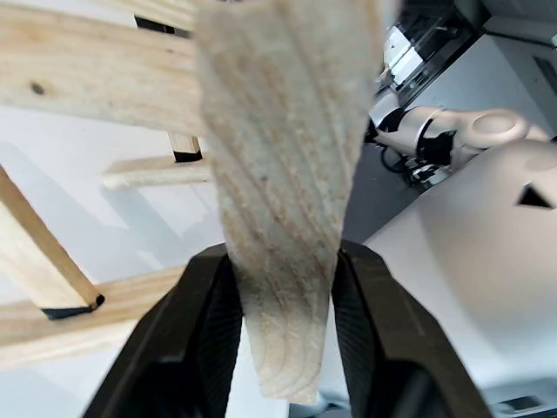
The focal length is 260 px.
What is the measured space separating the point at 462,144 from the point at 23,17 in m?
0.403

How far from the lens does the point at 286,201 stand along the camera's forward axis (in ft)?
0.205

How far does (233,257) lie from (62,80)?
0.065 metres

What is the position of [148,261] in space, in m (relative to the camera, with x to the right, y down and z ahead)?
(-0.143, 0.037, 0.280)

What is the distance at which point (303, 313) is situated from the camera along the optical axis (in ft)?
0.264

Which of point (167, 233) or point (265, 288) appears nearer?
point (265, 288)

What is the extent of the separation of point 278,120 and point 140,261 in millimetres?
271

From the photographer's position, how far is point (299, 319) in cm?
8.2

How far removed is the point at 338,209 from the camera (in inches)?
2.50

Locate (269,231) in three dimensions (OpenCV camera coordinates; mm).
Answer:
(-4, 1, 66)

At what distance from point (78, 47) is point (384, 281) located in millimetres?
97

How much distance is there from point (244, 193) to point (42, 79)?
63 millimetres

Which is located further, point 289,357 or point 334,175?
point 289,357

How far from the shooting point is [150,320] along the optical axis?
0.060 m

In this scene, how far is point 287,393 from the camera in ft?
0.348

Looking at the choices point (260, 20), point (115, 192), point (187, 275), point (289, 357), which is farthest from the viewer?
point (115, 192)

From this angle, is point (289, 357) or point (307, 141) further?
point (289, 357)

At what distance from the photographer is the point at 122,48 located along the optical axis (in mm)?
70

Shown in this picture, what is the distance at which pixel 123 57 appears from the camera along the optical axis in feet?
0.229

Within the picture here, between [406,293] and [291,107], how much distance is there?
0.049 meters

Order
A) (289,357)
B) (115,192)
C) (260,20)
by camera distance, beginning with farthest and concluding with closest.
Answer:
(115,192)
(289,357)
(260,20)

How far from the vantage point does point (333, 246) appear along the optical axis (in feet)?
0.223

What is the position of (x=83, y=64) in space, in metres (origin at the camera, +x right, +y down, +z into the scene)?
(-0.052, -0.043, 0.068)
